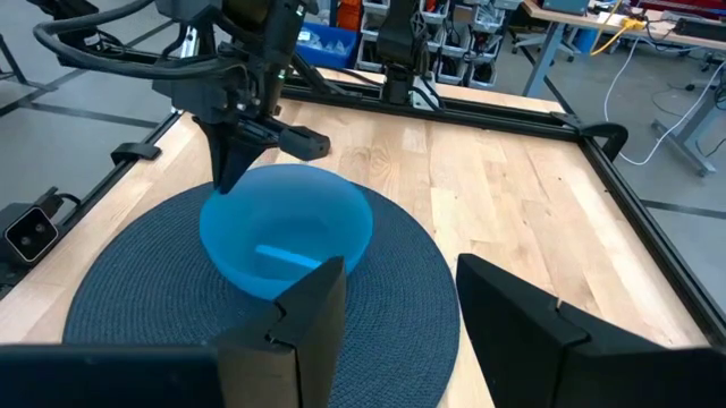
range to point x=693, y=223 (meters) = 1.96
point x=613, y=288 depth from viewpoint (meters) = 0.44
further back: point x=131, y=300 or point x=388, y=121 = point x=388, y=121
